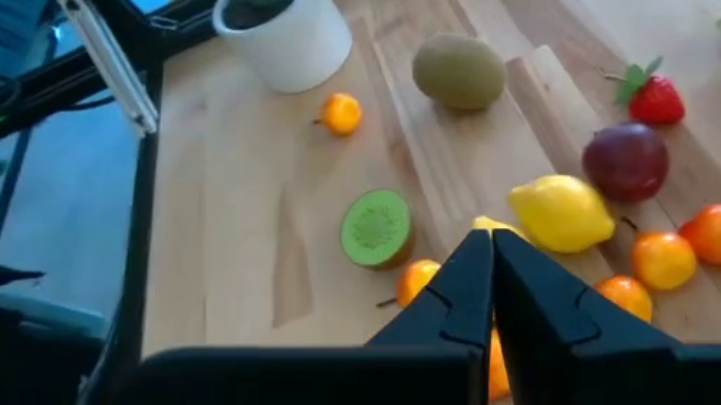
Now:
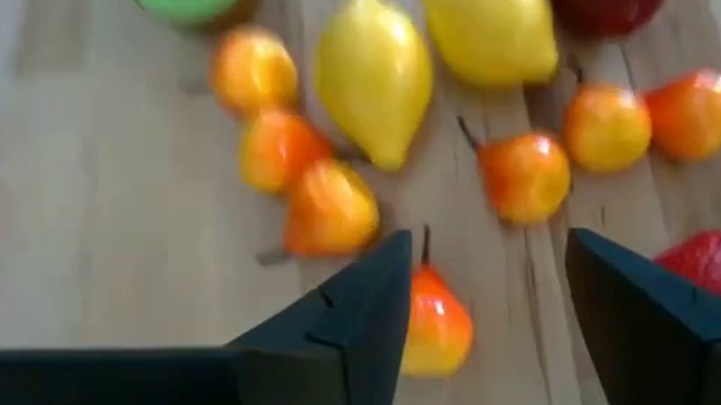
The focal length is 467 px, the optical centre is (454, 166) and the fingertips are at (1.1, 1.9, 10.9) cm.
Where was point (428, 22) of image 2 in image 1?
[522, 222]
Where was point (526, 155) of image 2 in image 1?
[614, 291]
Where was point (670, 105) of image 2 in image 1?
[699, 233]
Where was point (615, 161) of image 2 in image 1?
[677, 281]
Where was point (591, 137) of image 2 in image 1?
[654, 269]
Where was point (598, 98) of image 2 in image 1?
[649, 241]
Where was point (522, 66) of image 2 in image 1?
[592, 234]
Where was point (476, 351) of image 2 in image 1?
out of view
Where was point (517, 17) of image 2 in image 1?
[578, 206]
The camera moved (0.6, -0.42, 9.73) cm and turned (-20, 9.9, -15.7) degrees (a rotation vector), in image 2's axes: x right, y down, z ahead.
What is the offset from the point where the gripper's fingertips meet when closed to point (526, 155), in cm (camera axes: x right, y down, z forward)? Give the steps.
Match in image 1: (614, 291)
Lens distortion: small
Corrected for the turn = (614, 291) rotated by (20, -9.9, 15.7) degrees = (509, 150)
Disparity in x = 509 - 526 = -17 px
Pixels from centre = 509 - 454 = 55 px
Depth = (focal length · move right - pixels from centre · move ahead) / disparity = (467 · 0.6 - 55 · 9.73) / (-17) = (280.2 - 535.15) / (-17) = -254.95 / (-17) = 15.0 cm
Right of the camera = (x - centre x) · depth / focal length = (526 - 454) · 15.0 / 467 = 2.3 cm
Down from the camera = (y - centre y) · depth / focal length = (155 - 166) · 15.0 / 467 = -0.4 cm
Offset = (right, down, depth) - fingertips = (2.3, -0.4, 15.0) - (1.1, 1.9, 10.9) = (1.2, -2.3, 4.1) cm
Between the fingers? no
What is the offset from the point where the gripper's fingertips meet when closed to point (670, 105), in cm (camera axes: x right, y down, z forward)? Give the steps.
Match in image 1: (699, 233)
Lens distortion: small
Corrected for the turn = (699, 233) rotated by (20, -9.9, 15.7) degrees = (599, 120)
Disparity in x = 599 - 670 = -71 px
Pixels from centre = 599 - 454 = 145 px
Depth = (focal length · move right - pixels from centre · move ahead) / disparity = (467 · 0.6 - 145 · 9.73) / (-71) = (280.2 - 1410.85) / (-71) = -1130.65 / (-71) = 15.9 cm
Right of the camera = (x - centre x) · depth / focal length = (670 - 454) · 15.9 / 467 = 7.4 cm
Down from the camera = (y - centre y) · depth / focal length = (105 - 166) · 15.9 / 467 = -2.1 cm
Offset = (right, down, depth) - fingertips = (7.4, -2.1, 15.9) - (1.1, 1.9, 10.9) = (6.3, -4.0, 5.0) cm
Between the fingers? no
